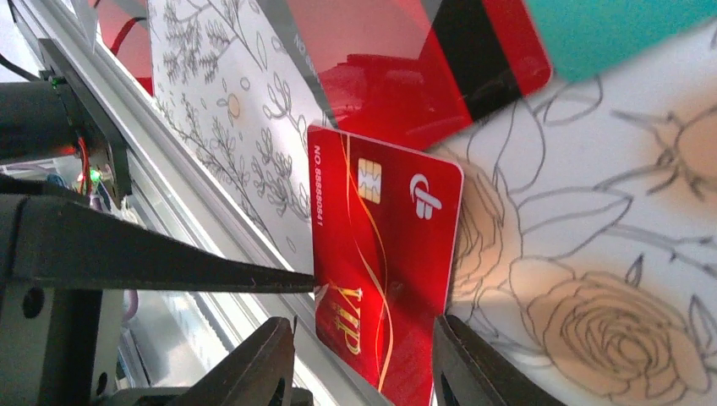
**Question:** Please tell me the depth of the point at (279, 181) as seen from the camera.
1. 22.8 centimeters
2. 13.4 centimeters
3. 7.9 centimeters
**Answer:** 2

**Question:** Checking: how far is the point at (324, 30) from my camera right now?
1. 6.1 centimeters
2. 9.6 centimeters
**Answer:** 2

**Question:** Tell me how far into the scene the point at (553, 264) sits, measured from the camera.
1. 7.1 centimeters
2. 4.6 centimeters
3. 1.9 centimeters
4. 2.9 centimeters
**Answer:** 1

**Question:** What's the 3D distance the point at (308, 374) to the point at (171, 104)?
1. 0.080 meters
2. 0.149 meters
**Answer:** 2

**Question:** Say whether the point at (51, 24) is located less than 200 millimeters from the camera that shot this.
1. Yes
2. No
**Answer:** 2

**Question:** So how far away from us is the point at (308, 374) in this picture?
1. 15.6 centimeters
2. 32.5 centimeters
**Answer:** 1

